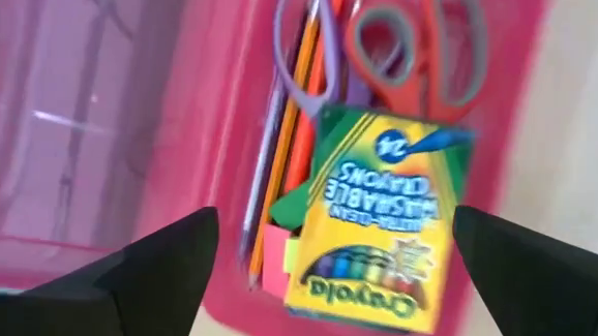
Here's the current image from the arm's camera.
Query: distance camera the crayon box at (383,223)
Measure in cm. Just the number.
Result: 15.1
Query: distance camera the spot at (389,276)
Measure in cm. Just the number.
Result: 15.2
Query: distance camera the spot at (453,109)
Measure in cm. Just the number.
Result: 16.7
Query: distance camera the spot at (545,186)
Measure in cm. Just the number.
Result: 16.5
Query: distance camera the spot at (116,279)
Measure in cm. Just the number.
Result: 6.3
